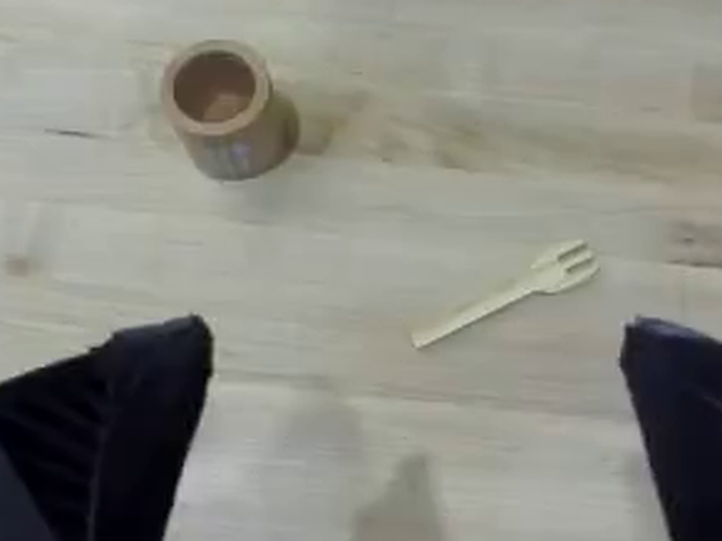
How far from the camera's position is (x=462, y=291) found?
0.50 m

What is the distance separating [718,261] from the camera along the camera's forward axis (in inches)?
19.55

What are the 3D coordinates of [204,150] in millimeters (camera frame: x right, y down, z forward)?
(-84, -65, 495)

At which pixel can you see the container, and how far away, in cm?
(219,102), 51.7 cm

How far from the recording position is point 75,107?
0.55 meters

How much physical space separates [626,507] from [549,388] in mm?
72

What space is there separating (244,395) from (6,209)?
179 millimetres

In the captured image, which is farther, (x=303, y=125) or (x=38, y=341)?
(x=303, y=125)

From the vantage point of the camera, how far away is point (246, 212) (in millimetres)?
522

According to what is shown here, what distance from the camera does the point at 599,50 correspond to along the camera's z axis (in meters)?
0.54

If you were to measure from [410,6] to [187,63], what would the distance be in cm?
15.1

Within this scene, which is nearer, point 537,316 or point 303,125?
point 537,316

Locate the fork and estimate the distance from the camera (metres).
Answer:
[507, 299], 0.491 metres

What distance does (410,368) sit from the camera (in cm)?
48.8

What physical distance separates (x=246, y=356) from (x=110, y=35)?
0.728 feet

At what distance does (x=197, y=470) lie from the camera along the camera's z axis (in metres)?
0.48

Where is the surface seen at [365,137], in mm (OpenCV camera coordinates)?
(3, -78, 533)

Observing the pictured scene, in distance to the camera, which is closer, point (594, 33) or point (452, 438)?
point (452, 438)

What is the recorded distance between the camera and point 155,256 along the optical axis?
1.697 ft
